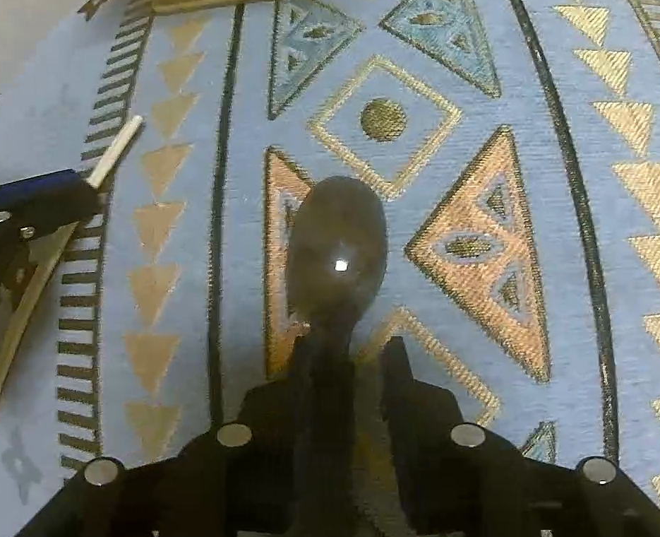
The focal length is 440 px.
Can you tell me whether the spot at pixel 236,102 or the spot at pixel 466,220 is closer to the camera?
The spot at pixel 466,220
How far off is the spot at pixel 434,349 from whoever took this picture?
5 inches
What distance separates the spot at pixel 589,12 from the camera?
6 inches
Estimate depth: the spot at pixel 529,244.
5 inches
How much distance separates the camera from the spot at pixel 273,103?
7 inches
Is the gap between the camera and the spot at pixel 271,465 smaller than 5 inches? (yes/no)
Yes
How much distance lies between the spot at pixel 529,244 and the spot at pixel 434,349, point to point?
2 inches
